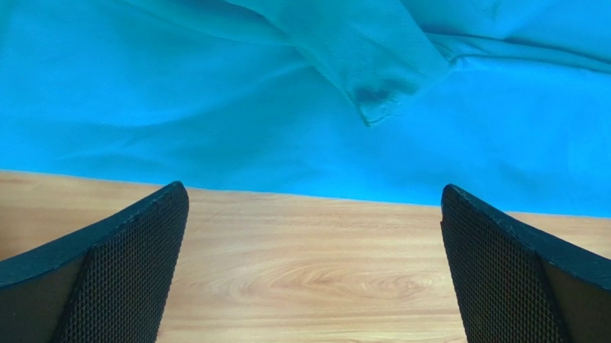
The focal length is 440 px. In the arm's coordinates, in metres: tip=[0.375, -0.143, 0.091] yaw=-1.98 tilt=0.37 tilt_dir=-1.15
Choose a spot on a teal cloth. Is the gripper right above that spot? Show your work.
Teal cloth: at (374, 43)
Going straight down, the gripper lands at: (272, 82)
Error right in the picture ≈ 0.043 m
Error up in the picture ≈ 0.024 m
Picture right, in the arm's axes = (cos(yaw), sin(yaw)) = (cos(-1.98), sin(-1.98)) = (-0.398, -0.917)
Picture up, in the arm's axes = (-sin(yaw), cos(yaw)) = (0.917, -0.398)
Move = error right × picture right + error up × picture up = 0.043 × (-0.398, -0.917) + 0.024 × (0.917, -0.398) = (0.005, -0.049) m
New position = tip + move = (0.375, -0.143) + (0.005, -0.049) = (0.380, -0.192) m
Length of the move = √(0.005² + (-0.049)²) = 0.049 m
Lined up (within 0.02 m)? 0.049 ≥ 0.02, so no
